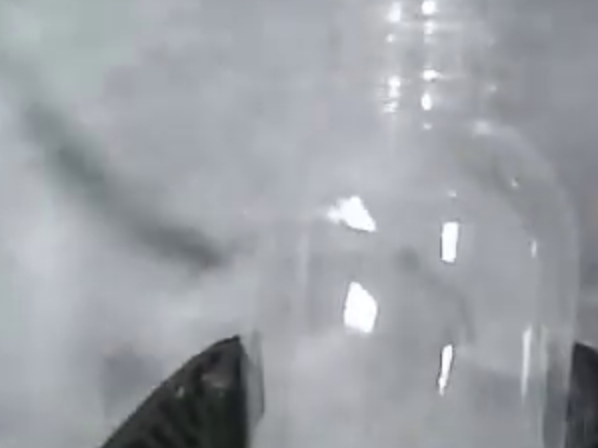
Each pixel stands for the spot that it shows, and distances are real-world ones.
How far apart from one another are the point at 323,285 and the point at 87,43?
0.056 metres

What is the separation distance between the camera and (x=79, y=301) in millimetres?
167

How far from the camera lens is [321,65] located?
5.93 inches

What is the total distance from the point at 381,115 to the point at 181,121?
0.114ft

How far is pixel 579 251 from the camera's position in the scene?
15.4 cm

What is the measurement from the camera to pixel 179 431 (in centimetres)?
11.2

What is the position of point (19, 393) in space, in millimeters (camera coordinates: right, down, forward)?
(-50, 30, 173)

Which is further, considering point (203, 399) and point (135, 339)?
point (135, 339)

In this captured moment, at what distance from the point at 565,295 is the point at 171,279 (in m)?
0.070

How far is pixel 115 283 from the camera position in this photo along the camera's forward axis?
0.165 meters

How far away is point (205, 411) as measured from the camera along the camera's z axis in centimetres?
11.6

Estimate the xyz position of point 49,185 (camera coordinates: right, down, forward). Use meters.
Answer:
(-0.042, -0.007, 0.162)

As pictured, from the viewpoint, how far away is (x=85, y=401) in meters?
0.172

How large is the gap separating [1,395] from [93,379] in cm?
1.7

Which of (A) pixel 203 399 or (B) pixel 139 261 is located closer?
(A) pixel 203 399

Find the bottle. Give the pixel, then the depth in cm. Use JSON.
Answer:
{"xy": [419, 229], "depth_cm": 13.8}

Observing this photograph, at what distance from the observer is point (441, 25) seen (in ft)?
0.482
